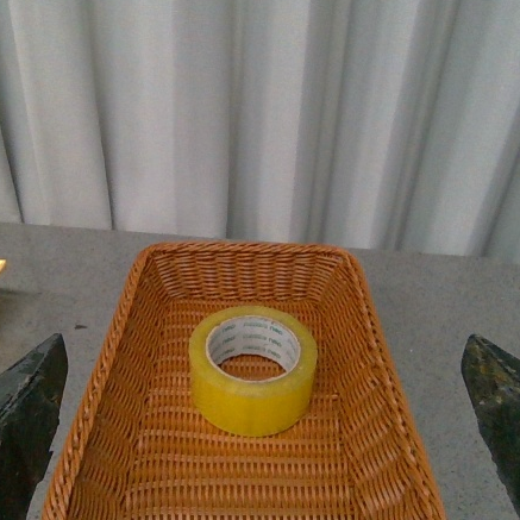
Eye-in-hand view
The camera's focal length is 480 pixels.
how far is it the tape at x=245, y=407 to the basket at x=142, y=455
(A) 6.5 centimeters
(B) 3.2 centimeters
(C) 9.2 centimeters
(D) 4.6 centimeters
(C)
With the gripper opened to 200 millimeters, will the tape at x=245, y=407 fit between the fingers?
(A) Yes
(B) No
(A)
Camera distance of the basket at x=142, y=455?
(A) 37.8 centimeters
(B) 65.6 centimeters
(A)
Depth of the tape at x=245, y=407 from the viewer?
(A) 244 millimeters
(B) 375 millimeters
(B)
